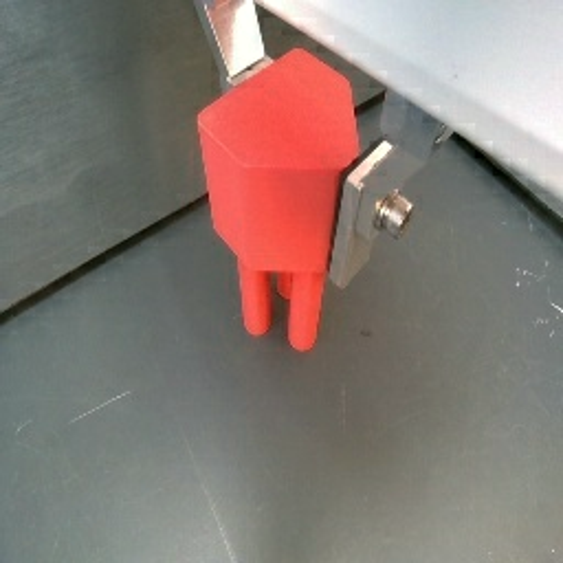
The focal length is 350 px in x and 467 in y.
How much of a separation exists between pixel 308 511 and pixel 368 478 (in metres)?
0.030

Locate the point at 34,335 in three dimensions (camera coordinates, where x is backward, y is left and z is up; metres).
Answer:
(-0.194, 0.137, -0.022)

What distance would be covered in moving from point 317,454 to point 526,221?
190mm

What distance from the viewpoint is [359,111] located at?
0.937 feet

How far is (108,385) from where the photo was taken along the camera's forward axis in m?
0.180

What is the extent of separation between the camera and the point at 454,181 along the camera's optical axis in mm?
249

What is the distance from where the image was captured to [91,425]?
171 mm

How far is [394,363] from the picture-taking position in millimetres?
186

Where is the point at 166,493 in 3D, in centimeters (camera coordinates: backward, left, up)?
(-15.7, 5.0, -7.2)

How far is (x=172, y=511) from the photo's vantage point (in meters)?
0.154

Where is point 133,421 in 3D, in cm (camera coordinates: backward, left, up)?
(-17.2, 7.1, -5.2)

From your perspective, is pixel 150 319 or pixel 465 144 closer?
pixel 150 319

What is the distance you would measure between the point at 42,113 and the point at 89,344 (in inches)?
3.93

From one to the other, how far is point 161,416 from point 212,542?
51mm

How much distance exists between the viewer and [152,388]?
7.09 inches

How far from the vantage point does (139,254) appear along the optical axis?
0.219 m

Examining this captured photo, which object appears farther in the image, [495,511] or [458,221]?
[458,221]

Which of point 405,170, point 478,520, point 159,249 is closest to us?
point 405,170

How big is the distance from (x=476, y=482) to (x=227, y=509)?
0.116 m

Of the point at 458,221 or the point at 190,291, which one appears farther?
the point at 458,221

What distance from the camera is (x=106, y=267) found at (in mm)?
215

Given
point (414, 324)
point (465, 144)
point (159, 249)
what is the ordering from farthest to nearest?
point (465, 144)
point (159, 249)
point (414, 324)

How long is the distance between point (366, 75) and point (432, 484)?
0.738 ft
